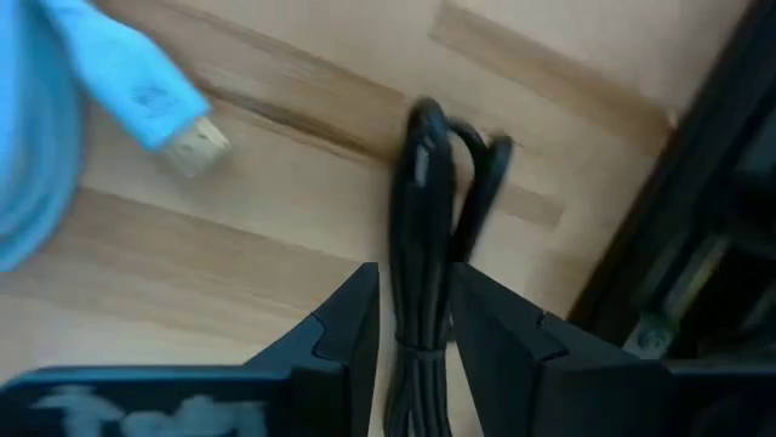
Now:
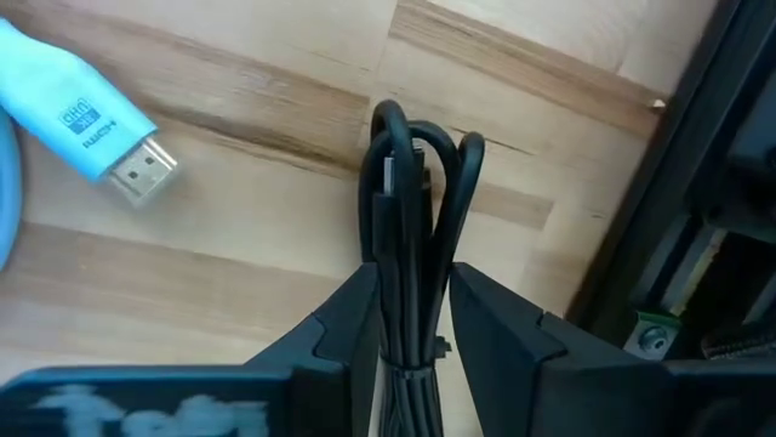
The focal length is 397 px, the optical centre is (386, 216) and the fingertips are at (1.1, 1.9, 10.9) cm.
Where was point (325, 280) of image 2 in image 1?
[348, 262]
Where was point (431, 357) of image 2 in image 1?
[443, 342]
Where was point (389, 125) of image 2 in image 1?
[429, 122]
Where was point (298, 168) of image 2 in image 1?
[333, 154]
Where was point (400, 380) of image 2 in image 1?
[413, 361]
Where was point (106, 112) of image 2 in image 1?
[170, 89]
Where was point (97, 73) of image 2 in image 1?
[164, 54]
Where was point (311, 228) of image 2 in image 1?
[339, 212]
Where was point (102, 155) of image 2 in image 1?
[161, 128]
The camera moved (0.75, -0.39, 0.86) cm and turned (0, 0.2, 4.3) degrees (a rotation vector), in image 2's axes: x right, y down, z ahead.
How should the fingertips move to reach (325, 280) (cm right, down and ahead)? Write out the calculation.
Match in image 1: (348, 262)
Lens distortion: small
Corrected for the turn = (348, 262) rotated by (0, -0.2, -4.3) degrees = (350, 265)
Disparity in x = 350 - 325 = 25 px
Pixels from centre = 350 - 386 = -36 px
Depth = (focal length * move right - pixels from centre * move ahead) / disparity = (397 * 0.75 - (-36) * 0.86) / 25 = (297.75 - (-30.96)) / 25 = 328.71 / 25 = 13.1 cm
Right of the camera = (x - centre x) * depth / focal length = (325 - 386) * 13.1 / 397 = -2.0 cm
Down from the camera = (y - centre y) * depth / focal length = (280 - 216) * 13.1 / 397 = 2.1 cm
Offset = (right, down, depth) - fingertips = (-2.0, 2.1, 13.1) - (1.1, 1.9, 10.9) = (-3.1, 0.2, 2.2) cm
Is that point where the fingertips would close? no
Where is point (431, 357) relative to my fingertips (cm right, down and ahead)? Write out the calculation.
Match in image 1: (443, 342)
Lens distortion: small
Corrected for the turn = (443, 342) rotated by (0, -0.2, -4.3) degrees = (451, 337)
Disparity in x = 451 - 431 = 20 px
Pixels from centre = 451 - 386 = 65 px
Depth = (focal length * move right - pixels from centre * move ahead) / disparity = (397 * 0.75 - 65 * 0.86) / 20 = (297.75 - 55.9) / 20 = 241.85 / 20 = 12.1 cm
Right of the camera = (x - centre x) * depth / focal length = (431 - 386) * 12.1 / 397 = 1.4 cm
Down from the camera = (y - centre y) * depth / focal length = (357 - 216) * 12.1 / 397 = 4.3 cm
Offset = (right, down, depth) - fingertips = (1.4, 4.3, 12.1) - (1.1, 1.9, 10.9) = (0.3, 2.4, 1.2) cm
Is that point where the fingertips would close? no
